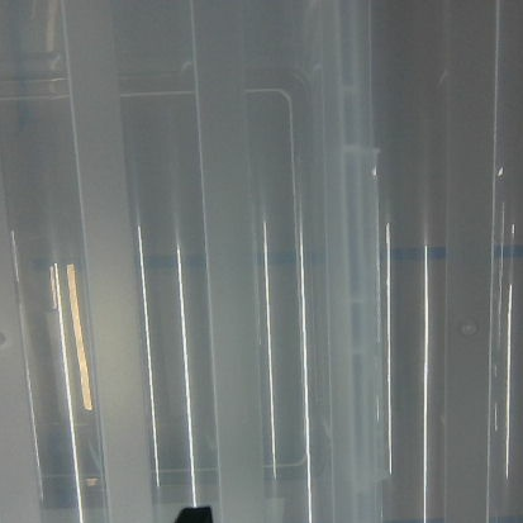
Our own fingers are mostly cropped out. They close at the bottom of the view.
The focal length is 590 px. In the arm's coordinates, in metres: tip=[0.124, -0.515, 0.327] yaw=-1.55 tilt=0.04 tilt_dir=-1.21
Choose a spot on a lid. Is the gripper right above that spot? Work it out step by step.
Lid: at (421, 279)
Spot straight below the gripper: (347, 333)
Error right in the picture ≈ 0.062 m
Error up in the picture ≈ 0.045 m
Picture right, in the arm's axes = (cos(yaw), sin(yaw)) = (cos(-1.55), sin(-1.55)) = (0.021, -1.000)
Picture up, in the arm's axes = (-sin(yaw), cos(yaw)) = (1.000, 0.021)
Move = error right × picture right + error up × picture up = 0.062 × (0.021, -1.000) + 0.045 × (1.000, 0.021) = (0.046, -0.061) m
Goal = tip + move = (0.124, -0.515) + (0.046, -0.061) = (0.170, -0.576) m
Length of the move = √(0.046² + (-0.061)²) = 0.076 m
Lined up (within 0.02 m)? 0.076 ≥ 0.02, so no
